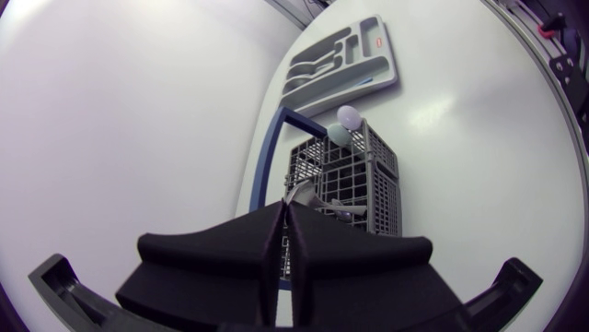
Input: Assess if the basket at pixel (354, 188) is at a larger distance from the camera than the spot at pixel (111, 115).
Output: No.
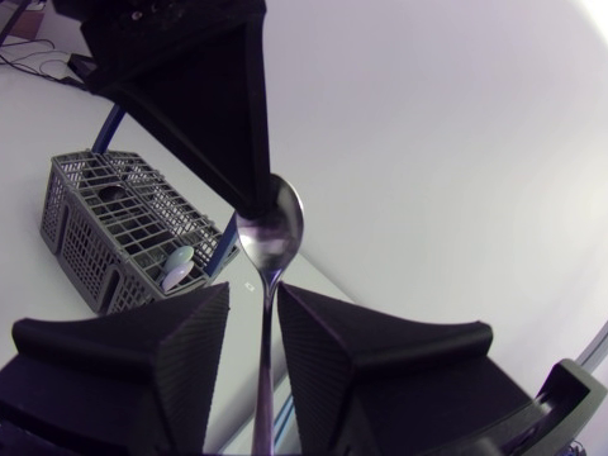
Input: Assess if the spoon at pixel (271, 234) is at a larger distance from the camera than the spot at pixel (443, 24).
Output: No.
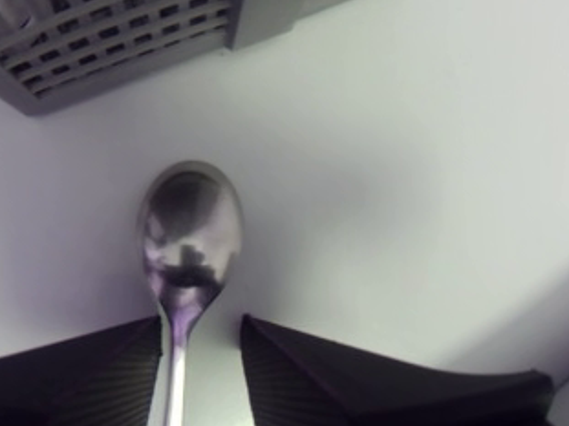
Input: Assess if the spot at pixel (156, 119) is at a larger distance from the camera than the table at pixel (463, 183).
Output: No.
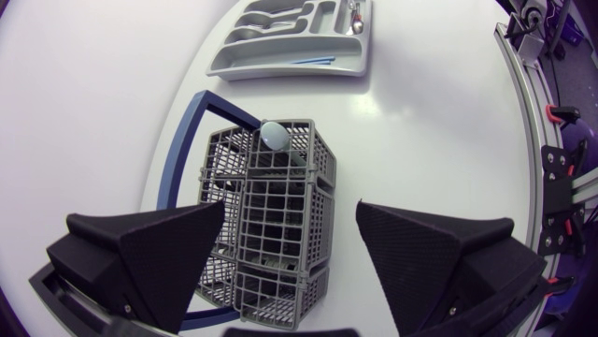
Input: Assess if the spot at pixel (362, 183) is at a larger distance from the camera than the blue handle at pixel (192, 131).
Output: Yes.
